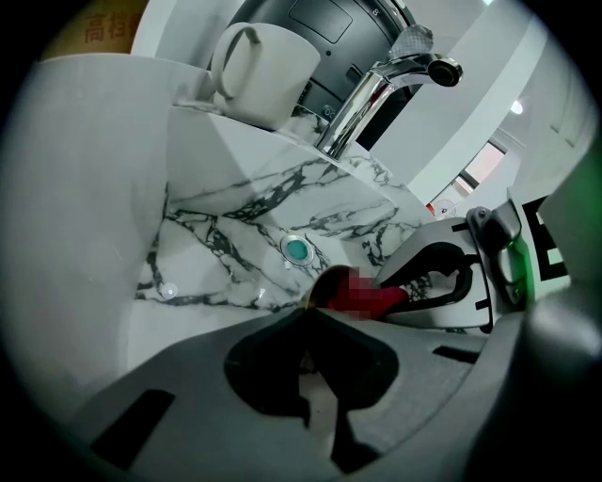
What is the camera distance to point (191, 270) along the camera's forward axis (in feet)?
0.421

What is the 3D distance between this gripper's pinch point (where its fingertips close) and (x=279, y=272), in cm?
8.6

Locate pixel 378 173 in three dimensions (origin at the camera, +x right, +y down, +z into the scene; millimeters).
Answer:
(171, -149, 280)

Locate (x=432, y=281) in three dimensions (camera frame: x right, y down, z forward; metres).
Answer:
(0.234, 0.076, 0.198)

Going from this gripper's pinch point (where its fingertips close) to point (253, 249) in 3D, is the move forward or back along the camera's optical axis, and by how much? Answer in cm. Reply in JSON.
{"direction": "forward", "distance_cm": 7.8}

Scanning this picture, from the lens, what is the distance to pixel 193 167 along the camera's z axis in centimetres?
12.7

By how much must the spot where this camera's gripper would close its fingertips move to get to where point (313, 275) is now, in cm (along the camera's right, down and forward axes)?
(0.9, 0.1, 10.4)

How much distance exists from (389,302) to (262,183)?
0.188 meters

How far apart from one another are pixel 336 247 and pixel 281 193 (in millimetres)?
162

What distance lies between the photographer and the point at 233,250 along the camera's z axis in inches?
6.72

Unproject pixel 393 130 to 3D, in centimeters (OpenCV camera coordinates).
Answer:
(34.0, -40.9, 39.6)

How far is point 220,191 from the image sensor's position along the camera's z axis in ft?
0.529

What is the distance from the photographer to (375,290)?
0.119 m

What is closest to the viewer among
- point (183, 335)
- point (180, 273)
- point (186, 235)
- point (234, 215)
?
point (183, 335)

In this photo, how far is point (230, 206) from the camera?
18.4cm

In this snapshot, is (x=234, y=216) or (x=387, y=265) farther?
(x=234, y=216)

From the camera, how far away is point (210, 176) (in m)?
0.142

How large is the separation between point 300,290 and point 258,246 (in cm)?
8.5

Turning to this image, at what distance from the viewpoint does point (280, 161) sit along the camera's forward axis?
150mm

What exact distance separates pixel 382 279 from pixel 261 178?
0.174 meters

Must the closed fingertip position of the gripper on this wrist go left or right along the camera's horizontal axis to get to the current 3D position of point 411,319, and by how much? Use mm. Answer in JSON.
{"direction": "right", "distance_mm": 83}

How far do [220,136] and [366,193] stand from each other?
8.51 inches

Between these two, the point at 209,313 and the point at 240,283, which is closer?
the point at 209,313

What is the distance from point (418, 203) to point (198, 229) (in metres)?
0.390

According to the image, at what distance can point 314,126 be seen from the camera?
186 mm

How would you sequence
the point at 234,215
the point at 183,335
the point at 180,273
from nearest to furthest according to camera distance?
the point at 183,335 < the point at 180,273 < the point at 234,215
